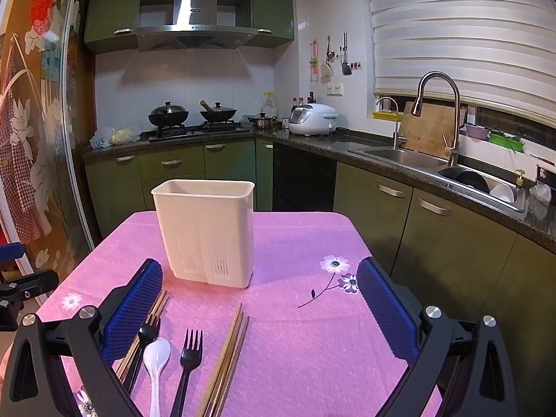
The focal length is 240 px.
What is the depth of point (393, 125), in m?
1.255
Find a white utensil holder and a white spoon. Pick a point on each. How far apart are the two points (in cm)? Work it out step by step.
White utensil holder: at (206, 232), depth ~ 32.3 cm
White spoon: at (155, 370), depth ~ 20.4 cm
Difference in the image plane ~ 16.1 cm
Depth difference = 32.3 - 20.4 = 11.9 cm
Distance = sqrt(difference in the image plane**2 + depth difference**2) = sqrt(16.1**2 + 11.9**2) = 20.0 cm
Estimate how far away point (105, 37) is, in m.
1.190
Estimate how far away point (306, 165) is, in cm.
124.2
